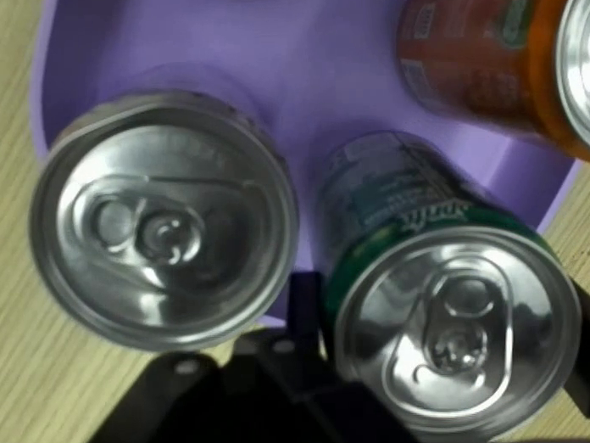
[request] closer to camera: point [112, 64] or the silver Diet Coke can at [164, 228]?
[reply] The nearer one is the silver Diet Coke can at [164, 228].
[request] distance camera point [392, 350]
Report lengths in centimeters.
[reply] I'd say 13.1 centimeters.
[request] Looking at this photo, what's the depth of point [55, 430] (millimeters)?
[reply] About 259 millimeters from the camera.
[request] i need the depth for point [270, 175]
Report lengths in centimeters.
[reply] 12.5 centimeters.
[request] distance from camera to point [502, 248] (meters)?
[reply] Approximately 0.126 meters.
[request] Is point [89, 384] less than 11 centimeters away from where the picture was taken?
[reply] no
